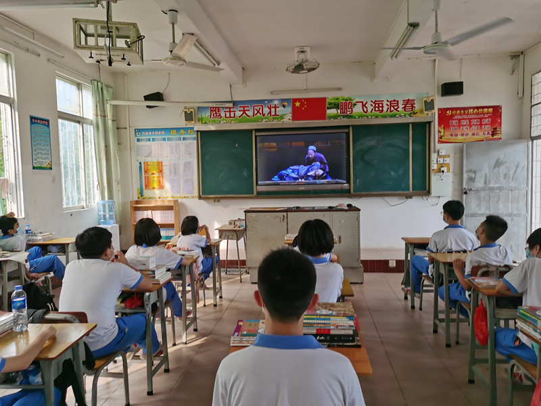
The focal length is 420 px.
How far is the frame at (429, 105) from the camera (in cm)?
704.7
